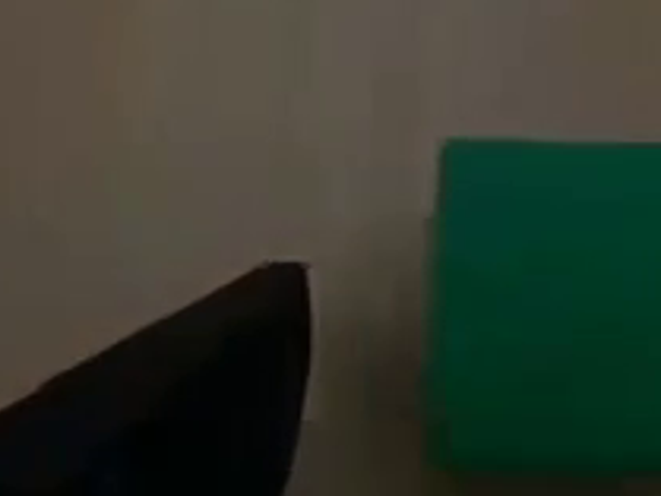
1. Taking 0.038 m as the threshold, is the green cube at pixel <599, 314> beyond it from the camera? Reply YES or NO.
YES
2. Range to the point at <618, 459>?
About 0.088 m.
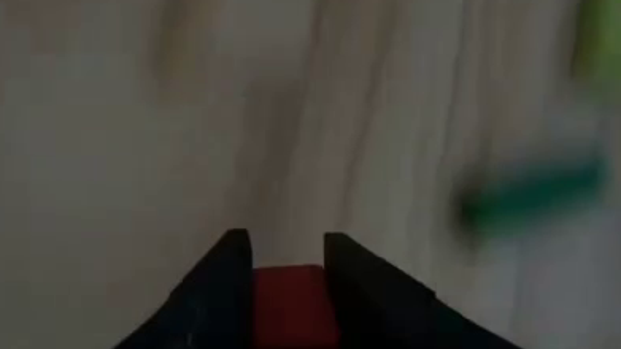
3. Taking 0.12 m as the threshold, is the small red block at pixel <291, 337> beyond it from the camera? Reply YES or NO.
NO
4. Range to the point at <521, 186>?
About 0.243 m.
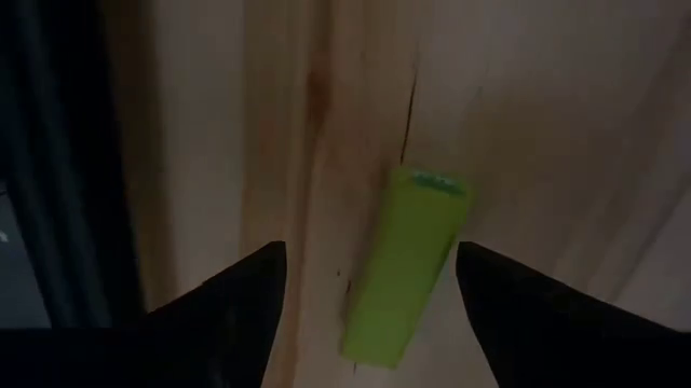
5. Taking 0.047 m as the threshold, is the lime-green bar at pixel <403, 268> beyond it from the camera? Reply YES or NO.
YES
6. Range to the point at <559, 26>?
About 0.087 m.
